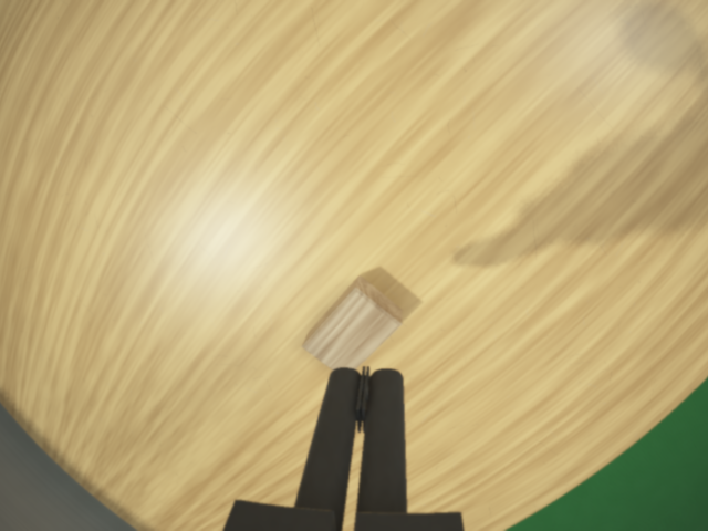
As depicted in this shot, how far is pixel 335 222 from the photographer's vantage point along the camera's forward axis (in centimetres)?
21.1

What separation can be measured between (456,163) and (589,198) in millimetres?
81

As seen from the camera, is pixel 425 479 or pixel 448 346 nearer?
pixel 448 346

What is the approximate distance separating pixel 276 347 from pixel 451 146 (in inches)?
6.35

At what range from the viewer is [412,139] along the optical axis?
0.19 m

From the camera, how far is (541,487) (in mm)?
259

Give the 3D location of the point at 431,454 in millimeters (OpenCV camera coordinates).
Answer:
(55, 139, 256)

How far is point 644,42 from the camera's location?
6.03 inches

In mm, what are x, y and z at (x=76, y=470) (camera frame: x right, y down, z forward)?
(-346, 247, 343)

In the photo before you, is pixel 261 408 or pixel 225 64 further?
pixel 261 408

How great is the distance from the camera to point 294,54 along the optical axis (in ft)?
0.61

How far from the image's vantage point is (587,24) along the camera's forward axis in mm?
157

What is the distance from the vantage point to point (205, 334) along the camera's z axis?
246mm

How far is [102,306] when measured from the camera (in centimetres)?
25.3

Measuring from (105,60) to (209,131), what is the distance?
102 millimetres

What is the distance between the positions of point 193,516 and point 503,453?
32.0 cm

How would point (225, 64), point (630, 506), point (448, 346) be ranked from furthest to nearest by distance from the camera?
point (630, 506) > point (448, 346) > point (225, 64)
